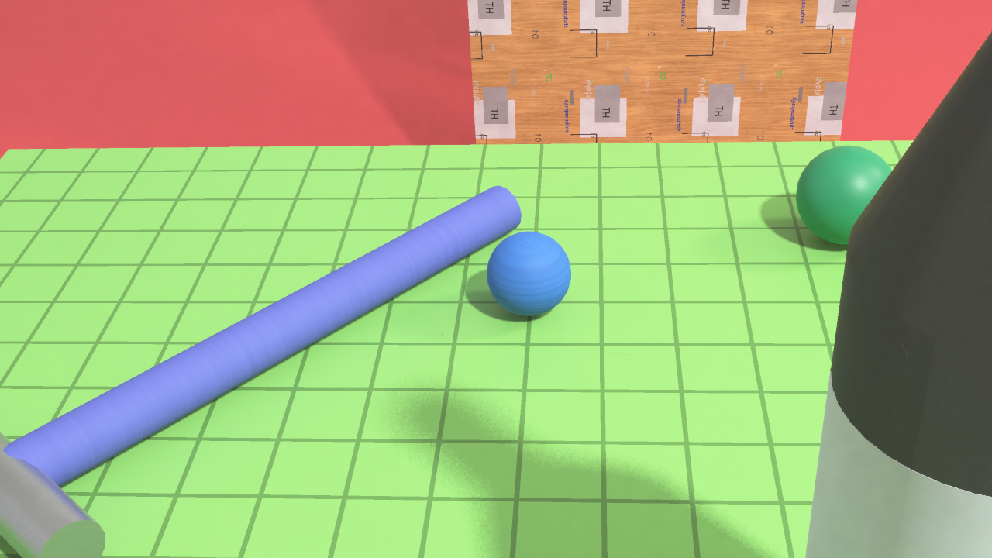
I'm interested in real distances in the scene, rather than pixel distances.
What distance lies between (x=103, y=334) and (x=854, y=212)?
1.201ft

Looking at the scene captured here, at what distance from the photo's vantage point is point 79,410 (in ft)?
1.631

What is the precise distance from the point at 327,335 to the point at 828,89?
140.2 centimetres

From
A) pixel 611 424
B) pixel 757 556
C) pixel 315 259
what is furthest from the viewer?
pixel 315 259

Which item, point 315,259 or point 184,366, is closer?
point 184,366

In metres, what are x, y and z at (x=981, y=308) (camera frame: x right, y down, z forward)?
(0.096, 0.006, 0.242)

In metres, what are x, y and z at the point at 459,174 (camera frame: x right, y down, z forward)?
(-0.021, -0.060, 0.703)

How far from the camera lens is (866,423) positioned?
0.275 metres

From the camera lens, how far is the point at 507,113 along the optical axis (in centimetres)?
187.0

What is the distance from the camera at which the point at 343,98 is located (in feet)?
8.149

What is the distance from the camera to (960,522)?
266mm

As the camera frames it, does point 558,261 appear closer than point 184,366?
No

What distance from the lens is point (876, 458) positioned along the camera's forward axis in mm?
275

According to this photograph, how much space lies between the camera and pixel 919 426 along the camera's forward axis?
26.1 cm

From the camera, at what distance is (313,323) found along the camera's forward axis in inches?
21.89

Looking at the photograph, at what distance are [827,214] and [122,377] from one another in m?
0.343

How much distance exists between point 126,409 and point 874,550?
1.056 feet

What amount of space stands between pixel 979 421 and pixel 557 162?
0.474 metres

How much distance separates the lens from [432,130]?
2.343 meters

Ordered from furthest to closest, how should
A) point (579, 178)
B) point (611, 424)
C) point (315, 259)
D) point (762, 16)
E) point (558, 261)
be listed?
point (762, 16), point (579, 178), point (315, 259), point (558, 261), point (611, 424)

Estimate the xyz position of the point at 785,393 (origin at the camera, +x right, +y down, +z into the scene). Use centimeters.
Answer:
(12.4, 4.9, 52.6)

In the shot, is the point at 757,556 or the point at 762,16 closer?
the point at 757,556

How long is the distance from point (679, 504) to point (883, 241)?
0.763 feet
